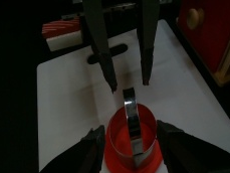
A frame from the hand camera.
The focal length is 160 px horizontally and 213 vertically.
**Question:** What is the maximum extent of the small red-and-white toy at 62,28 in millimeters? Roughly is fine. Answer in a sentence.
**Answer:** The estimate for the length of the small red-and-white toy at 62,28 is 69 mm.

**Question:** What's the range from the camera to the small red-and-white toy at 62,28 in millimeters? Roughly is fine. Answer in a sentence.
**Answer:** The depth at the small red-and-white toy at 62,28 is 296 mm.

